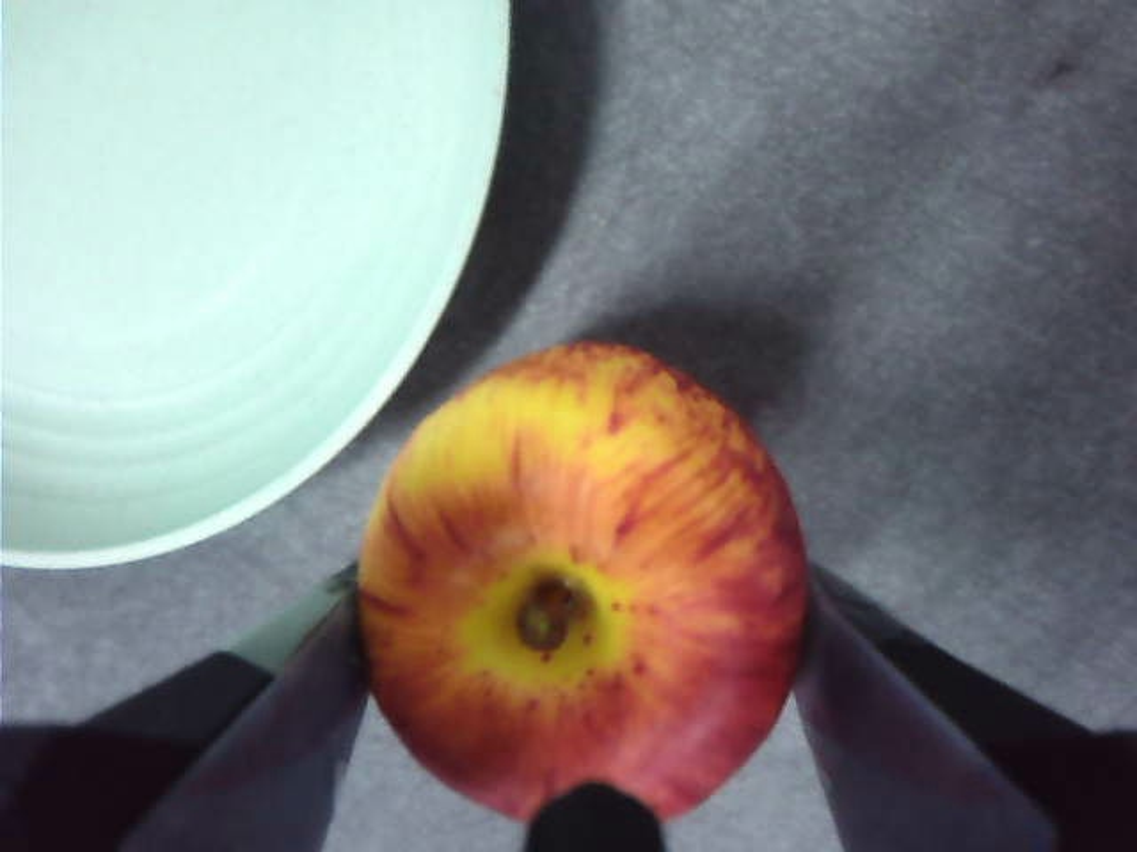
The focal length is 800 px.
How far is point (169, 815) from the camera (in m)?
0.079
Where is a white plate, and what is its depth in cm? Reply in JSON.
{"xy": [246, 181], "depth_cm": 16.4}
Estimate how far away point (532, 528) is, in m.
0.104
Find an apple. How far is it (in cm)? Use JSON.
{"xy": [581, 558], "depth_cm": 10.4}
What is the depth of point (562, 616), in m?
0.108
